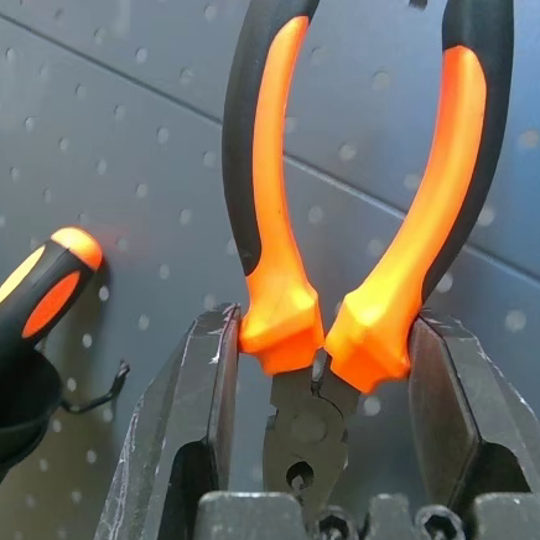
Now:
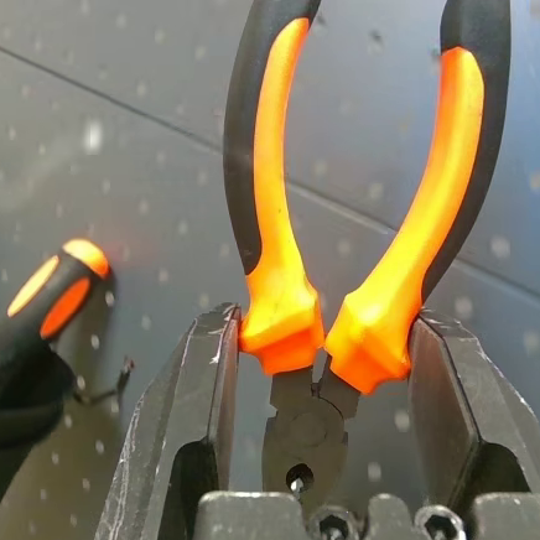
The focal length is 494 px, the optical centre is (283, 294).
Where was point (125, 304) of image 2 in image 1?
[121, 299]
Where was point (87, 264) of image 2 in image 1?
[78, 255]
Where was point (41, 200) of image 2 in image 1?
[29, 180]
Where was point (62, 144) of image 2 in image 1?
[52, 118]
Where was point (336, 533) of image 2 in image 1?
on the gripper
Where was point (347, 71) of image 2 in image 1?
[382, 37]
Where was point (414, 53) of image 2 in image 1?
hidden
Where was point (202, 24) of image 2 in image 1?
out of view
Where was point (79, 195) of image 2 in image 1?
[71, 176]
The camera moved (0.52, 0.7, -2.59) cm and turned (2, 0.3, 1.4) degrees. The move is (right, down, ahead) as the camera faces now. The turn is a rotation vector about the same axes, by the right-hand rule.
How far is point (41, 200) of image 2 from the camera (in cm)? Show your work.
Same point in image 1: (29, 180)
Lens distortion: small
With the camera's turn undone = (29, 180) rotated by (-2, -0.3, -1.4) degrees = (25, 204)
Disparity in x = 25 - 41 = -16 px
Pixels from centre = 25 - 283 = -258 px
Depth = (focal length * move right - pixels from centre * move ahead) / disparity = (494 * 0.52 - (-258) * (-2.59)) / (-16) = (256.88 - 668.22) / (-16) = -411.34 / (-16) = 25.7 cm
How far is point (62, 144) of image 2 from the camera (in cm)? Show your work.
Same point in image 1: (52, 118)
Lens distortion: small
With the camera's turn undone = (52, 118) rotated by (-2, -0.3, -1.4) degrees = (48, 142)
Disparity in x = 48 - 62 = -14 px
Pixels from centre = 48 - 283 = -235 px
Depth = (focal length * move right - pixels from centre * move ahead) / disparity = (494 * 0.52 - (-235) * (-2.59)) / (-14) = (256.88 - 608.65) / (-14) = -351.77 / (-14) = 25.1 cm
